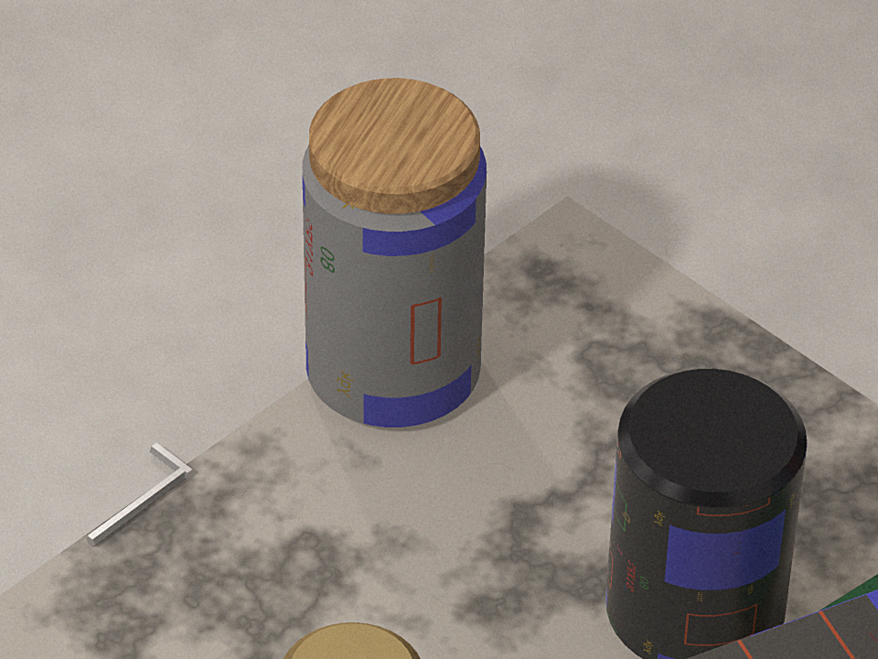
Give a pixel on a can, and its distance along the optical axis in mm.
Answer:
(702, 513), 1353 mm

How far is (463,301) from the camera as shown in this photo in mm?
1479

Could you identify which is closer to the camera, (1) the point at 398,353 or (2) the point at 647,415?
(2) the point at 647,415

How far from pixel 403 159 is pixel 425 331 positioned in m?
0.083

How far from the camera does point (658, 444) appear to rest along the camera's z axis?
1.367 m

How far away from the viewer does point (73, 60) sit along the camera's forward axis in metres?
1.689

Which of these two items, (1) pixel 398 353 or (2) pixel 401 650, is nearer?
(2) pixel 401 650

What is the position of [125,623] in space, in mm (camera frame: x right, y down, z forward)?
(-128, 121, 1443)

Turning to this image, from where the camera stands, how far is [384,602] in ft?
4.766

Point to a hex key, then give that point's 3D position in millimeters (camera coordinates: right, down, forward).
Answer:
(147, 497), at (-123, 71, 1485)

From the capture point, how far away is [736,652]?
1.176m

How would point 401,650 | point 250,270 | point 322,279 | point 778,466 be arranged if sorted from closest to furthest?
point 401,650
point 778,466
point 322,279
point 250,270

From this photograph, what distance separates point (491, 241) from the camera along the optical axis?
1.605m

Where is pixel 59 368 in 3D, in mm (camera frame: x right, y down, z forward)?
(-167, 17, 1545)

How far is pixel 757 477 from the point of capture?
53.38 inches

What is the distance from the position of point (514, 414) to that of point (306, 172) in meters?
0.154

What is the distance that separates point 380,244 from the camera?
1.436m

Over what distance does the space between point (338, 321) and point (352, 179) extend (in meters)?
0.080

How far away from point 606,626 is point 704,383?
120 mm
